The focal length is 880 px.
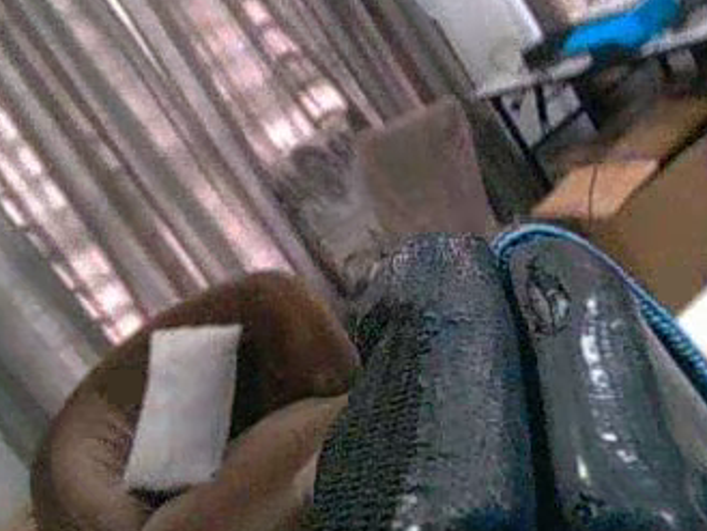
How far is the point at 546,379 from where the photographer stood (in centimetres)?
7.0

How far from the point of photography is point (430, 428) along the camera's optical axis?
0.06 m

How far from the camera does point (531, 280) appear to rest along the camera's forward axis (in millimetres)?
80

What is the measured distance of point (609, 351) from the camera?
0.227 ft

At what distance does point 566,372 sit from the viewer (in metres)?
0.07

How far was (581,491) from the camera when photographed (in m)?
0.06

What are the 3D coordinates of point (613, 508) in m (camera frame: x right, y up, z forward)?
(0.018, -0.016, 0.059)

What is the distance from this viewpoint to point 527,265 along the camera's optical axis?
0.08m

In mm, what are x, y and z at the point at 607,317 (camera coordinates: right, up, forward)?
(21, -4, 73)

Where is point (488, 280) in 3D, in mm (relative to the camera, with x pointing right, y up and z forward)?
(12, -1, 79)

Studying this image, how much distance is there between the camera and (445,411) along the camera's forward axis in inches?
2.52

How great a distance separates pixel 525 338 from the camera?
0.249ft
